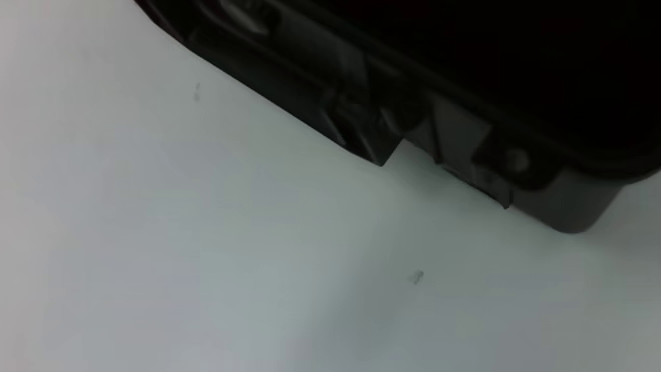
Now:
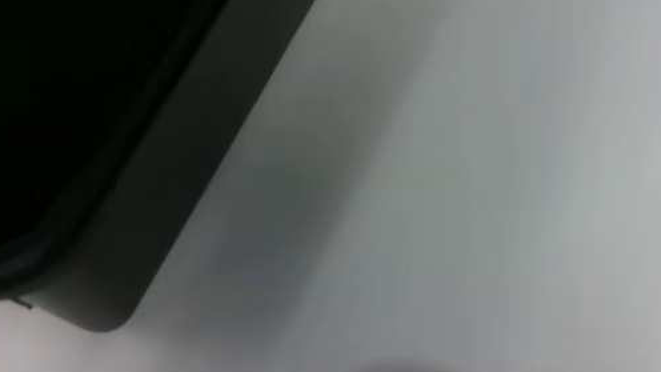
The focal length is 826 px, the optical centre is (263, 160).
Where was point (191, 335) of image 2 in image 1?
[635, 245]
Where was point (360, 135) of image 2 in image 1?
out of view
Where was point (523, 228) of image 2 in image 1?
out of view
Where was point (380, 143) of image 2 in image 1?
out of view
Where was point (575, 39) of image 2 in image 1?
out of view
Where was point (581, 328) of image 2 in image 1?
out of view
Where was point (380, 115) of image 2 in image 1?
out of view
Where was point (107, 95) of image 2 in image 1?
[572, 49]
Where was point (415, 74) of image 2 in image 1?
out of view
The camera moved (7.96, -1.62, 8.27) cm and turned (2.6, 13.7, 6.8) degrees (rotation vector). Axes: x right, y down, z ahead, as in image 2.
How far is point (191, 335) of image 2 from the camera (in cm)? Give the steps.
In image 1: (635, 245)
Lens distortion: small
Corrected for the turn = (635, 245) rotated by (-2.6, -13.7, -6.8) degrees = (427, 245)
Parallax in x = 427 - 191 = 236 px
Pixels from centre = 427 - 263 = 164 px
Depth = (focal length * move right - pixels from centre * move ahead) / parallax = (826 * 7.96 - 164 * 8.27) / 236 = (6574.96 - 1356.28) / 236 = 5218.68 / 236 = 22.1 cm
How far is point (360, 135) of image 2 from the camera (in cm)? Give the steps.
In image 1: out of view, so can't triangulate
Estimated depth ~ 24.3 cm
